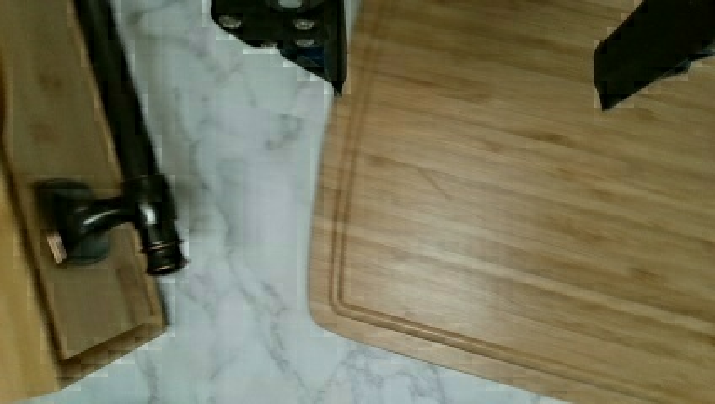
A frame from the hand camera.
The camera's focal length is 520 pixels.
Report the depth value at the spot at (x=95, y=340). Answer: 300 mm from the camera.
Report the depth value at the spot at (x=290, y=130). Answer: 382 mm from the camera.
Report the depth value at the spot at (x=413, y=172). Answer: 361 mm from the camera.
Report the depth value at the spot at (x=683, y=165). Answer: 346 mm from the camera.
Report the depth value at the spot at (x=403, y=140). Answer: 361 mm from the camera.
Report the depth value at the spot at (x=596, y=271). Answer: 352 mm from the camera.
